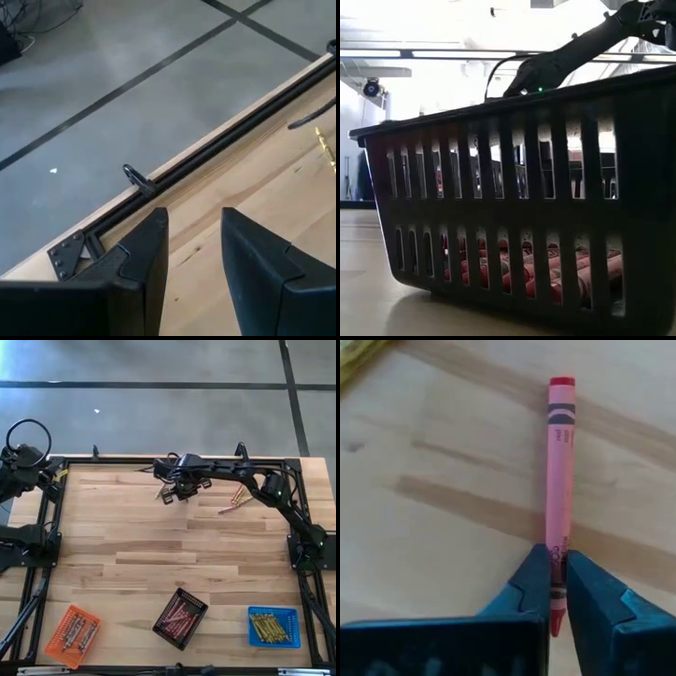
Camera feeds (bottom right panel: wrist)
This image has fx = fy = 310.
(1) How far off is the pink crayon at [559, 480] from whoever took this picture (mm)? Tell me briefly.
Solution: Roughly 102 millimetres.
(2) How much distance lies between the point at [651, 435] and the pink crayon at [559, 480], point to point (mm)? Answer in a sentence.
Solution: It comes to 38 millimetres.
(3) How far is the point at [519, 465] from me, looking through this camera (mm)? Tell me briefly.
Solution: Maybe 107 millimetres.
